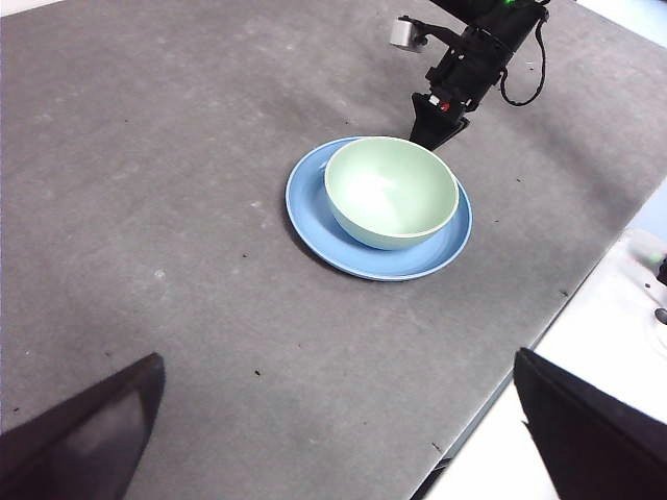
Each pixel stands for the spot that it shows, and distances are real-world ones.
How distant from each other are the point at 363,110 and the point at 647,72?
0.50 metres

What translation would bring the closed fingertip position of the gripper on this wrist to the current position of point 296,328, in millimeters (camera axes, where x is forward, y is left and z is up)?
(304, 42, -41)

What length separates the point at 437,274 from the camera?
1.587ft

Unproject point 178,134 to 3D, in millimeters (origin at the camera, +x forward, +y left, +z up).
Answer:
(557, 191, 136)

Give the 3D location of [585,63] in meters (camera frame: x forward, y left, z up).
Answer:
(0.766, -0.392, 0.303)

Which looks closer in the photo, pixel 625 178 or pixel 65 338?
pixel 65 338

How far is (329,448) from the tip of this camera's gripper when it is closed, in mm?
279

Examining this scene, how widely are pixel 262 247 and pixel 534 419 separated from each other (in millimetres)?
389

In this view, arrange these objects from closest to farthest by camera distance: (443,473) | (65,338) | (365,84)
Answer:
(443,473), (65,338), (365,84)

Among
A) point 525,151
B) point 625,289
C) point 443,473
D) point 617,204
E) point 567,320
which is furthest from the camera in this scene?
point 525,151

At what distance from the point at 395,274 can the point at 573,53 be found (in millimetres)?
570

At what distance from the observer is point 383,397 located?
40.1cm

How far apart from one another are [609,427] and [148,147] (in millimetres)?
547

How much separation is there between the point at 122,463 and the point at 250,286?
0.35 m

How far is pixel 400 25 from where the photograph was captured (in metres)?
0.51

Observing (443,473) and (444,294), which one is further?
(444,294)

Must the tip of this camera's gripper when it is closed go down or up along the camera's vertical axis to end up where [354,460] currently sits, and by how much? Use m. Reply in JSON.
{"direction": "down", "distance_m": 0.134}

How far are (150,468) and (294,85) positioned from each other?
0.49 m

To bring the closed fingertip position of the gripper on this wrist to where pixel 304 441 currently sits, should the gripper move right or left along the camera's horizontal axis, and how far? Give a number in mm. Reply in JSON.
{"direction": "left", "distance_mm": 30}

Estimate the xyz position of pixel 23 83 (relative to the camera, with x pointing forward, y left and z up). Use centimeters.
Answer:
(57.5, 38.6, 20.3)

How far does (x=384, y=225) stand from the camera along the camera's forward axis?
507mm

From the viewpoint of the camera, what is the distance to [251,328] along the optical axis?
1.385 feet

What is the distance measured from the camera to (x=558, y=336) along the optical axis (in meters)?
0.46

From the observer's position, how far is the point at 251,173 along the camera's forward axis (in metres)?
0.54

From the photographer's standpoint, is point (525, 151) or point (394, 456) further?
point (525, 151)

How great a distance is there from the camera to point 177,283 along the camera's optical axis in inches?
17.33

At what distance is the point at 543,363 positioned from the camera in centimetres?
11.0
